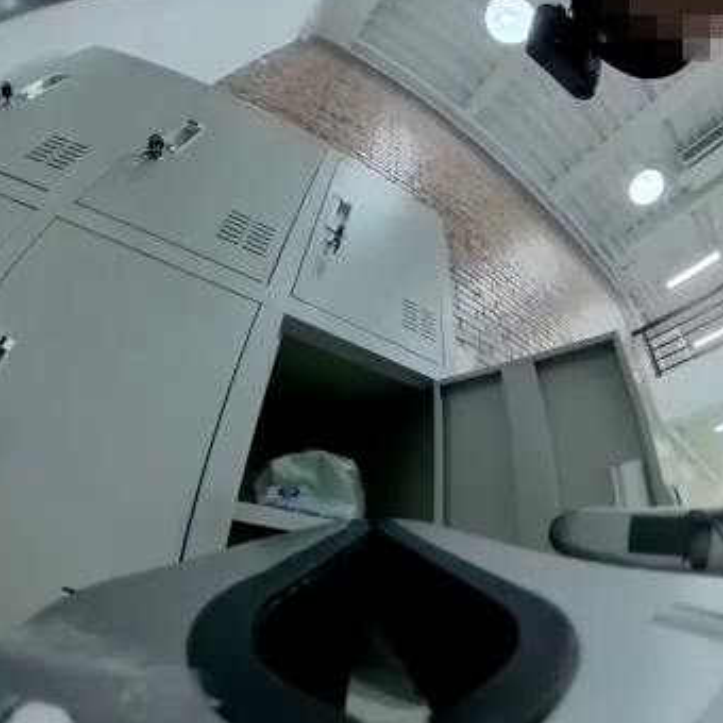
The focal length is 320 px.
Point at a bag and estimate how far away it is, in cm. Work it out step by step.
Location: (309, 481)
Opposite edges: (262, 472), (365, 492)
Size in pixels = sqrt((365 - 262)**2 + (492 - 472)**2) = 105 px
Physical size ~ 13.6 cm
Distance from the camera = focal length * physical size / size in pixels = 320 * 13.6 / 105 = 41.4 cm
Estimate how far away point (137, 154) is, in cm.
35.2
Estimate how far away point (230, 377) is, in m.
0.304
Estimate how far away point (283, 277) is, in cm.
39.6
